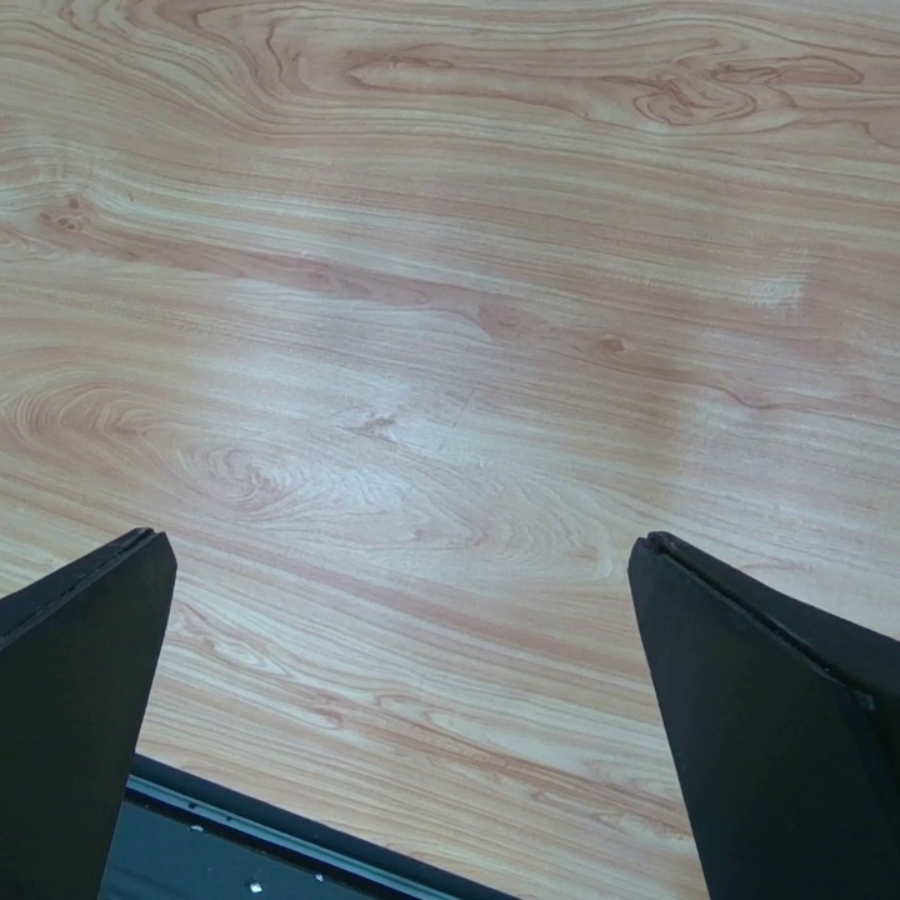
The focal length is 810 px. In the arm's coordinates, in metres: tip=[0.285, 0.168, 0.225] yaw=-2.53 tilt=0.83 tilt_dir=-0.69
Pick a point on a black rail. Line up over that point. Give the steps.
Black rail: at (231, 825)
Where the gripper would land: (539, 445)
Gap right in the picture ≈ -0.159 m
Gap up in the picture ≈ -0.204 m
Picture right, in the arm's axes = (cos(yaw), sin(yaw)) = (cos(-2.53), sin(-2.53)) = (-0.819, -0.574)
Picture up, in the arm's axes = (-sin(yaw), cos(yaw)) = (0.574, -0.819)
Move = gap right × picture right + gap up × picture up = -0.159 × (-0.819, -0.574) + (-0.204) × (0.574, -0.819) = (0.013, 0.258) m
Target = tip + move = (0.285, 0.168) + (0.013, 0.258) = (0.298, 0.426) m
Distance to move = √(0.013² + 0.258²) = 0.258 m
Lined up to begin with (within 0.02 m)? 0.258 ≥ 0.02, so no
